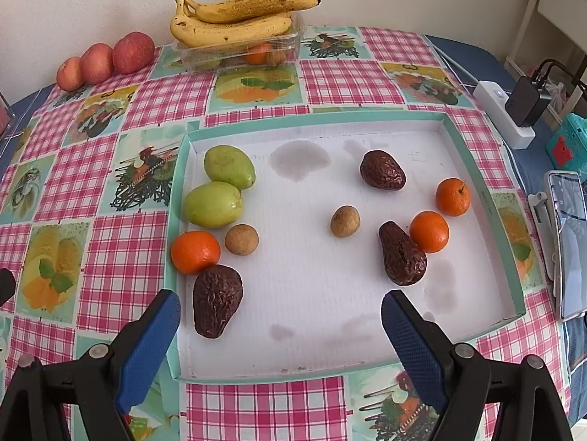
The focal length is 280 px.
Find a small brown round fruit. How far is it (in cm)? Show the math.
Position in the image: (241, 240)
Edges: (224, 239), (258, 239)
Size in pixels = 258 - 224 = 34 px
Actual size ≈ 2.8 cm
Distance from the camera = focal length × actual size / size in pixels = 280 × 2.8 / 34 = 23.1 cm
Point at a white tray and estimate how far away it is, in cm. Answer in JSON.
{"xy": [481, 223], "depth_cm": 23.1}
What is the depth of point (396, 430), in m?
0.159
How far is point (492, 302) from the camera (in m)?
0.197
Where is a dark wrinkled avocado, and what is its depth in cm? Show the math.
Position in the image: (218, 299)
Edges: (192, 293), (237, 309)
Size in pixels = √((237 - 192)² + (309 - 293)²) = 48 px
Actual size ≈ 3.5 cm
Distance from the camera = focal length × actual size / size in pixels = 280 × 3.5 / 48 = 20.4 cm
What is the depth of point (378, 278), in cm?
21.9
